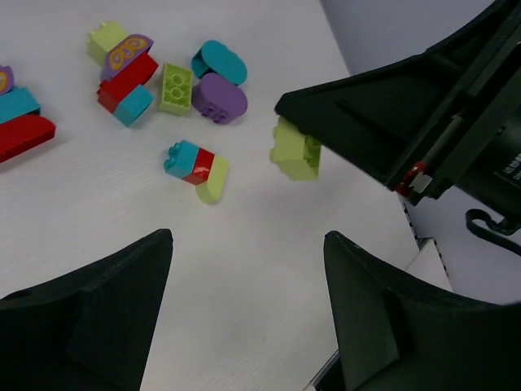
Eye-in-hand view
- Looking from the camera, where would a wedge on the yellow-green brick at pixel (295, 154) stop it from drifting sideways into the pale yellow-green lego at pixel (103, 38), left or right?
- Left.
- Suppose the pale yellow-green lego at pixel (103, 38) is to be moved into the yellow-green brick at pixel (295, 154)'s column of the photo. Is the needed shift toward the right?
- Yes.
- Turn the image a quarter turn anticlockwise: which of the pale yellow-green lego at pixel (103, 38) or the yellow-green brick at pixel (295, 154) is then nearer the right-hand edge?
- The yellow-green brick.
